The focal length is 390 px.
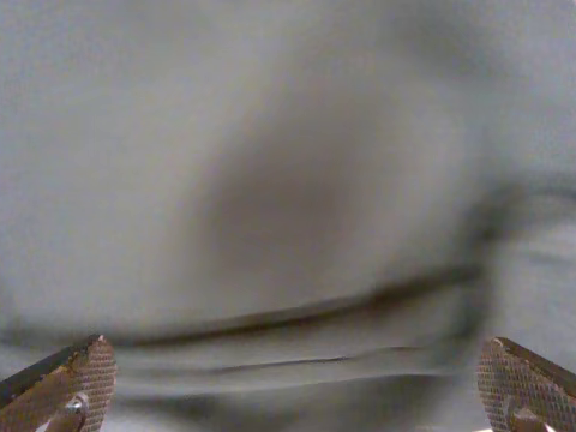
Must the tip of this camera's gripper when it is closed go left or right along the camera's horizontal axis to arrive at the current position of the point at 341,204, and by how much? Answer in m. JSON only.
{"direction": "right", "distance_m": 0.026}

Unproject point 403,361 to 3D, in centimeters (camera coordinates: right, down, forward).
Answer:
(6.5, 8.2, 21.6)

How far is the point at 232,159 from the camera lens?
196 millimetres

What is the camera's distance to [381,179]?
19.4 centimetres

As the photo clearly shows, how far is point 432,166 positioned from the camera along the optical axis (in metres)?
0.192

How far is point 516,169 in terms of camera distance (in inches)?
7.49

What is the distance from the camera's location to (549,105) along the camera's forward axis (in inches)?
7.19

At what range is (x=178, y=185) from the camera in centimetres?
20.0

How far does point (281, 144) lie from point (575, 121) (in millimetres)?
143

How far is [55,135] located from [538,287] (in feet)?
0.861

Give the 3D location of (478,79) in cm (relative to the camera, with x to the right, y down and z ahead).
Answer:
(9.0, -6.5, 18.2)

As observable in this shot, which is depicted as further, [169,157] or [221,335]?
[221,335]

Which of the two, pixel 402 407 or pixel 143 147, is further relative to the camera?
pixel 402 407

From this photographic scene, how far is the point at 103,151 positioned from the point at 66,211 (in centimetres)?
3.9

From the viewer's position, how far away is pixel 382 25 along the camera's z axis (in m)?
0.179

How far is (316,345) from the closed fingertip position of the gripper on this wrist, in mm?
128

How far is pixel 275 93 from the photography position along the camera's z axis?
0.188 m

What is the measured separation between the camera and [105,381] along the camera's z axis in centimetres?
9.3

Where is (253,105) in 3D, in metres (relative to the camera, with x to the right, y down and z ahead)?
(-0.016, -0.054, 0.190)

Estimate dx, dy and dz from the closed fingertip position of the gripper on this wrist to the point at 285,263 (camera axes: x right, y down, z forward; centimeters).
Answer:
(-0.3, -0.9, 11.2)

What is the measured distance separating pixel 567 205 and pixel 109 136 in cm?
23.3

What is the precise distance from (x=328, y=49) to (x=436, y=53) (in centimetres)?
5.1

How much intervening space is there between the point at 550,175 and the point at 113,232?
0.225 meters

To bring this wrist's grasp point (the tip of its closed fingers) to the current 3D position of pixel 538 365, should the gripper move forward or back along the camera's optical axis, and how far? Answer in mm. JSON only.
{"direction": "back", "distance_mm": 21}
